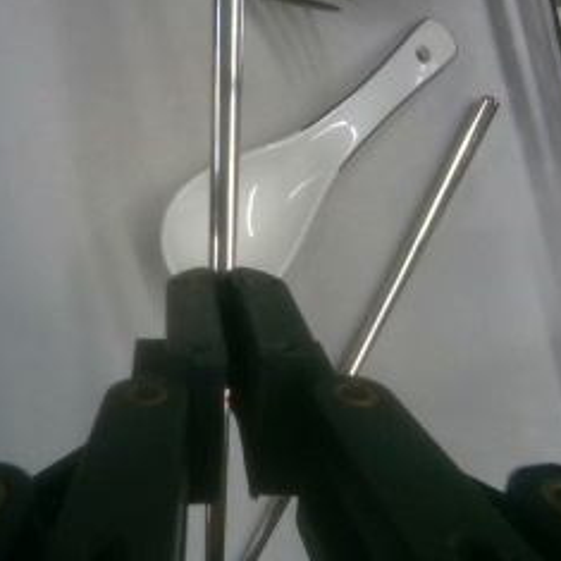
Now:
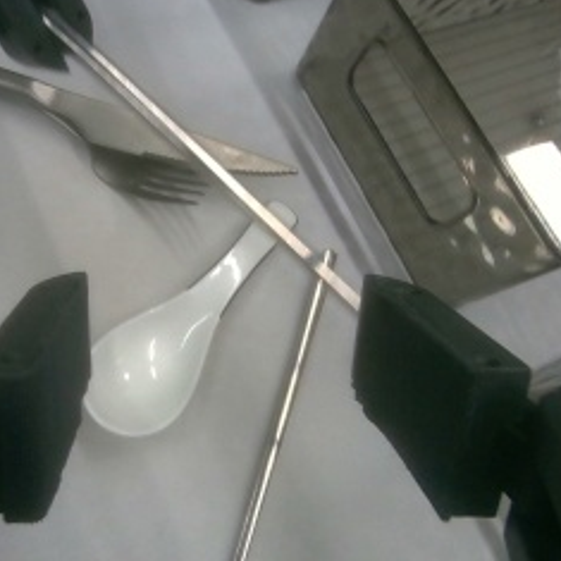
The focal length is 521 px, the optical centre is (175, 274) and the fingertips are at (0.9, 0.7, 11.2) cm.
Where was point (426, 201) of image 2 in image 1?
out of view
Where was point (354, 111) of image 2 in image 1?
out of view
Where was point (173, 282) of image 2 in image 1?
[284, 118]
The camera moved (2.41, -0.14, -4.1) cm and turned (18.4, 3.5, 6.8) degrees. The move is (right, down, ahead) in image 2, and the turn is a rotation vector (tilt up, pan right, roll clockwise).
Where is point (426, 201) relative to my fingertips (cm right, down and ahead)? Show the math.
Match in image 1: out of view, so can't triangulate
Depth: about 22.4 cm
Right of the camera = (x - centre x) * depth / focal length = (426 - 175) * 22.4 / 521 = 10.8 cm
Down from the camera = (y - centre y) * depth / focal length = (201 - 274) * 22.4 / 521 = -3.1 cm
From the fingertips = (right, down, depth) - fingertips = (10.8, -3.1, 22.4) - (0.9, 0.7, 11.2) = (9.9, -3.8, 11.2) cm
Between the fingers? no
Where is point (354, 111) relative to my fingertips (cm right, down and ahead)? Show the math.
Match in image 1: out of view, so can't triangulate
Depth: about 24.7 cm
Right of the camera = (x - centre x) * depth / focal length = (354 - 175) * 24.7 / 521 = 8.5 cm
Down from the camera = (y - centre y) * depth / focal length = (111 - 274) * 24.7 / 521 = -7.7 cm
From the fingertips = (right, down, depth) - fingertips = (8.5, -7.7, 24.7) - (0.9, 0.7, 11.2) = (7.6, -8.4, 13.5) cm
Between the fingers? no
